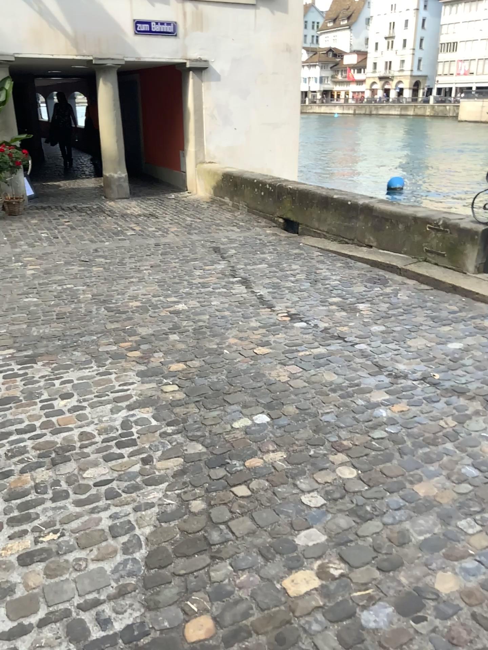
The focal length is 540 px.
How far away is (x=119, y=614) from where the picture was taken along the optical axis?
168 centimetres

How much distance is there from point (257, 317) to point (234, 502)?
2.11 m

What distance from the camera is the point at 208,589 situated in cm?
178

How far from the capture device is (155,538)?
1.99 metres

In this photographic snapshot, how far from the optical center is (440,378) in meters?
3.25

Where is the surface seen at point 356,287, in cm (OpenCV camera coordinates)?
(103, -28, 495)

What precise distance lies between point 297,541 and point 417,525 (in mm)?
474

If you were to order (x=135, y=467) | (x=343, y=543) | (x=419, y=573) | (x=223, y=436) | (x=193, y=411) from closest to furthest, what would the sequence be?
1. (x=419, y=573)
2. (x=343, y=543)
3. (x=135, y=467)
4. (x=223, y=436)
5. (x=193, y=411)

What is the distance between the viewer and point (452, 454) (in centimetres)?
252

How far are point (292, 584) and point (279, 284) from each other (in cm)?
340

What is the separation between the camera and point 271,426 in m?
2.72

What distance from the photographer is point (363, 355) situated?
354cm

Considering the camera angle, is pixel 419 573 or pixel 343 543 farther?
pixel 343 543

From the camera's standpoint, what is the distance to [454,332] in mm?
3930

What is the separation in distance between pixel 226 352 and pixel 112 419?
1.00m

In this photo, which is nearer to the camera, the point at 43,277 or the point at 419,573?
the point at 419,573

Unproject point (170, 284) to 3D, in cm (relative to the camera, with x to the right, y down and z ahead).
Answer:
(-65, -30, 483)

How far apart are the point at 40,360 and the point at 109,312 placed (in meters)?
0.90

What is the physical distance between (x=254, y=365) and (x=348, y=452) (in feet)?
3.27

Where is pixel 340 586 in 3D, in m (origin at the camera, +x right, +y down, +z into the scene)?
(0.32, 0.89, 1.79)

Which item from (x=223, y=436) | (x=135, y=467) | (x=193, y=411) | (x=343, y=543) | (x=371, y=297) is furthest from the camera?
(x=371, y=297)

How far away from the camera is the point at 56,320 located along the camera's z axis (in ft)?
13.0

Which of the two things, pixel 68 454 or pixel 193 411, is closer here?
pixel 68 454
